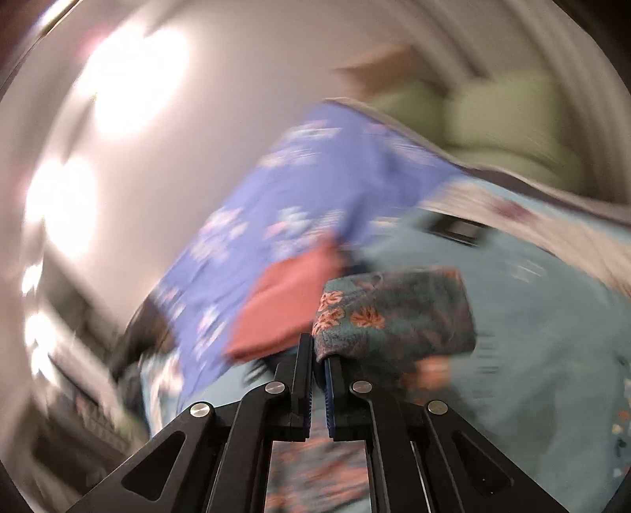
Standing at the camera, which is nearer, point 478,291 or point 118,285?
point 478,291

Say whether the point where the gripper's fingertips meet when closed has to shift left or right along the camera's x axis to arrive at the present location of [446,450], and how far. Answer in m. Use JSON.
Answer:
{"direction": "right", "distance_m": 0.032}

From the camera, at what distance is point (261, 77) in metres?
0.94

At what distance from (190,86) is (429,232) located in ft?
4.71

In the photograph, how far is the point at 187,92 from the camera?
922mm

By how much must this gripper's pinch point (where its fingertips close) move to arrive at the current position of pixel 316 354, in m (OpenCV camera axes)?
(-0.002, -0.003, -0.028)

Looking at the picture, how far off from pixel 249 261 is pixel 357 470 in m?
0.89

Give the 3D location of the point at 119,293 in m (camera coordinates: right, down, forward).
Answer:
(-1.507, 0.115, 1.395)

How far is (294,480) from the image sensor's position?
0.662 feet

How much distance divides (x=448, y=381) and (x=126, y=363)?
1624 millimetres

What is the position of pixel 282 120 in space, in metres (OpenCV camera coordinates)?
(-0.182, -0.809, 1.058)

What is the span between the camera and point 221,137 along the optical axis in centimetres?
107.0

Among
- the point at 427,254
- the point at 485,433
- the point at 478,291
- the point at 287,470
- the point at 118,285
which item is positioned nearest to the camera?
the point at 485,433

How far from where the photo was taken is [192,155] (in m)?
1.09

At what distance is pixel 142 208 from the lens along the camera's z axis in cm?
117.8

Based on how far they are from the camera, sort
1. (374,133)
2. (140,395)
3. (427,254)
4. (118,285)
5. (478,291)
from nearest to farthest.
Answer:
(478,291), (427,254), (374,133), (140,395), (118,285)

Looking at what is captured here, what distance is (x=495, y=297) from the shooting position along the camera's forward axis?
248 millimetres

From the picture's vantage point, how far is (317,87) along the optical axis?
98.3cm

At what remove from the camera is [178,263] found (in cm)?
123.2

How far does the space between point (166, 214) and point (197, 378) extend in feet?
3.12

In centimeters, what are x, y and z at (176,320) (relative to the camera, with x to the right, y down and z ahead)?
(-79.8, 24.3, 120.4)

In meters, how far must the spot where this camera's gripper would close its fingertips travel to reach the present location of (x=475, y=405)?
0.16

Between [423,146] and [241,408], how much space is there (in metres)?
0.95

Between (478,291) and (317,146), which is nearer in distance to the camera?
(478,291)

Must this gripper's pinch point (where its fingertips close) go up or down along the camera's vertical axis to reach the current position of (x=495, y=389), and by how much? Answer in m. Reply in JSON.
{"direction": "down", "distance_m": 0.065}

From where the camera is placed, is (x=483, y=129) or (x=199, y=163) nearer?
(x=483, y=129)

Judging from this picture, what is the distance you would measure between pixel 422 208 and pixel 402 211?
0.12 m
